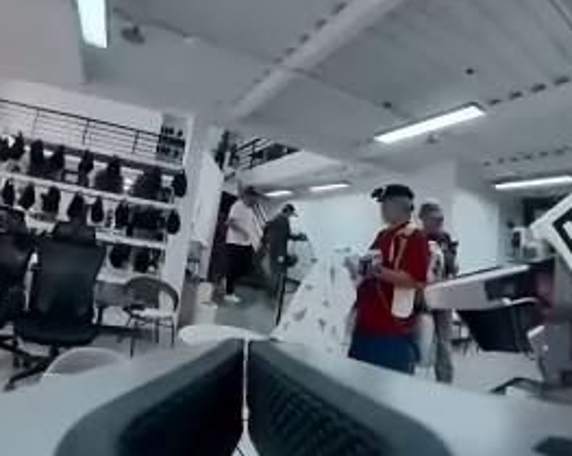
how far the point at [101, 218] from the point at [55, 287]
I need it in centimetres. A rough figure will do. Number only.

97

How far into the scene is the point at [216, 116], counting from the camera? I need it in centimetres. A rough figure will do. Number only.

397

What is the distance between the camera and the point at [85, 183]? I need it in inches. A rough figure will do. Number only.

115

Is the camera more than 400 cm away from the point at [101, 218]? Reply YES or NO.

NO

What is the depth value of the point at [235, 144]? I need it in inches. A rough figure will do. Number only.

209

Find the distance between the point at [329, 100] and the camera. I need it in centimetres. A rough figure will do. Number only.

348

